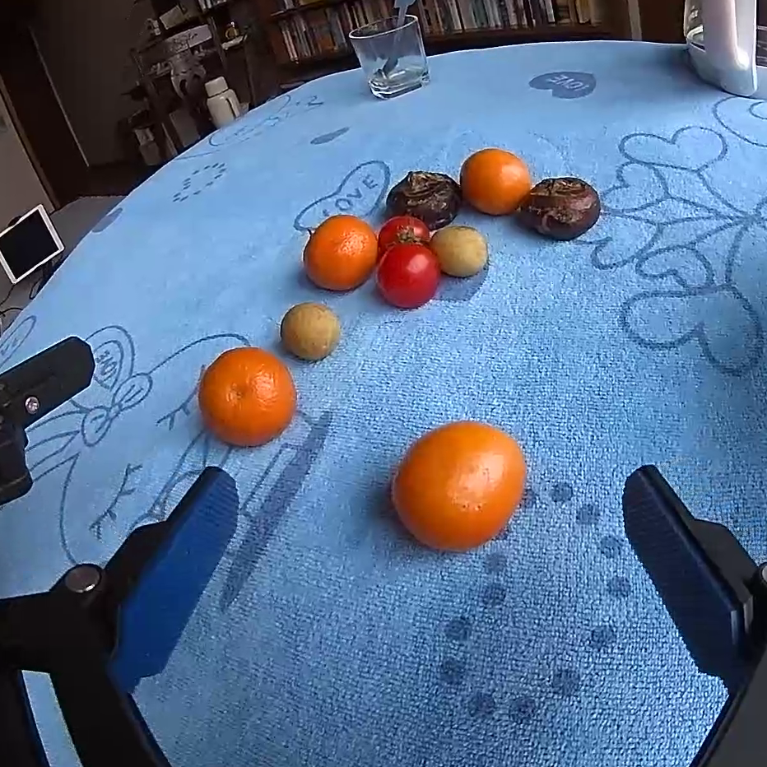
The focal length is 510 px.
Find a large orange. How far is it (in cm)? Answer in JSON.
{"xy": [458, 484], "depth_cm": 13.2}
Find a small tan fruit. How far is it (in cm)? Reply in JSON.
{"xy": [310, 332], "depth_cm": 21.1}
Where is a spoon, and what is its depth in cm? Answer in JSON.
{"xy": [391, 58], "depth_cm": 45.4}
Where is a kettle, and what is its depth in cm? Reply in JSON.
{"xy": [757, 1], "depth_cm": 27.5}
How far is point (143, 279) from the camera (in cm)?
31.6
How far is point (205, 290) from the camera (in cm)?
28.5
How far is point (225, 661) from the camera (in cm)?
12.4
